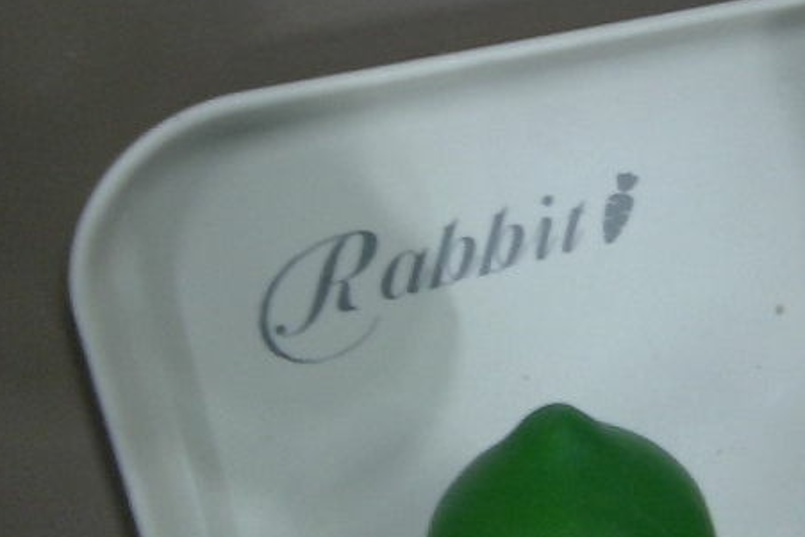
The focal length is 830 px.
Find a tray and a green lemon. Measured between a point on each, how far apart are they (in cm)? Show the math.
Tray: at (738, 184), depth ≈ 20.5 cm
Green lemon: at (572, 498), depth ≈ 12.0 cm
Difference across the image ≈ 6.4 cm
Depth difference = 20.5 - 12.0 = 8.5 cm
Distance = sqrt(difference across the image^2 + depth difference^2) = sqrt(6.4^2 + 8.5^2) = 10.6 cm
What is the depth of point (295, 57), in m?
0.163
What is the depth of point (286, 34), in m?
0.161
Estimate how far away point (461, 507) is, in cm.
12.6
